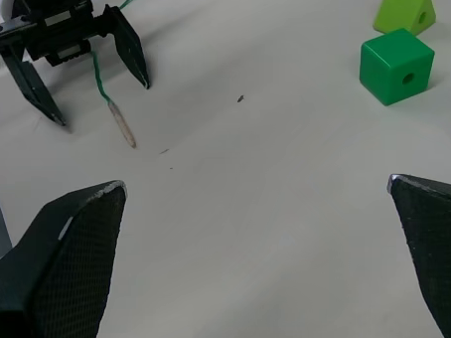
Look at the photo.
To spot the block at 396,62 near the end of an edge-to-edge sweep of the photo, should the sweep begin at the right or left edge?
left

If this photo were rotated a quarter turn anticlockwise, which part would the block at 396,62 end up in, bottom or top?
top

